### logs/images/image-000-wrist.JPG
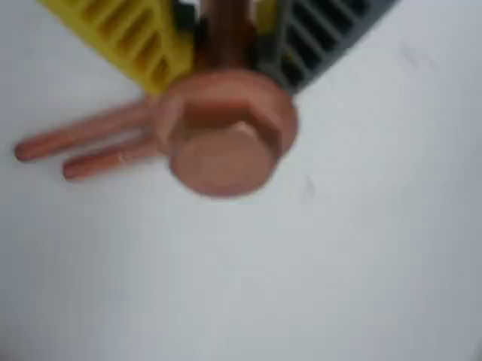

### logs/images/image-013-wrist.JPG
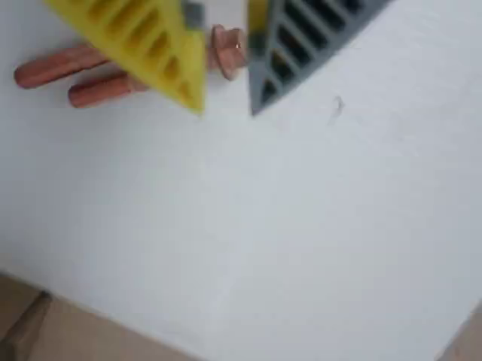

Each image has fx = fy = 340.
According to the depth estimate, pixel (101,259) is twenty-five centimetres from the camera.
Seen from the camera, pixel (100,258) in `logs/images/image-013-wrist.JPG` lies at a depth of twenty-five centimetres.
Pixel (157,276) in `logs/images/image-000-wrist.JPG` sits twenty-seven centimetres from the camera.
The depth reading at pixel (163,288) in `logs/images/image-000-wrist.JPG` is twenty-seven centimetres.
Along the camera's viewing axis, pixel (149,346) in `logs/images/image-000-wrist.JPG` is twenty-six centimetres out.
